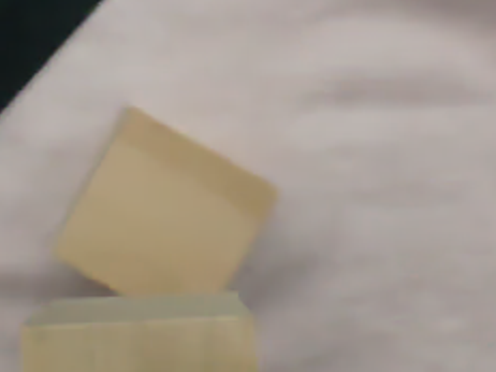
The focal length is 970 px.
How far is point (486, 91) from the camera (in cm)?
39.4
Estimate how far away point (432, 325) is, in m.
0.400
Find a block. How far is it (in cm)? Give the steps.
Position in the image: (164, 224)
Edges: (91, 181), (239, 263)
Size in the image = sqrt((239 - 91)**2 + (263 - 181)**2) = 169 px
True size ~ 5.9 cm
Distance from the camera = focal length * true size / size in the image = 970 * 5.9 / 169 = 33.9 cm
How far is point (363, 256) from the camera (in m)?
0.397
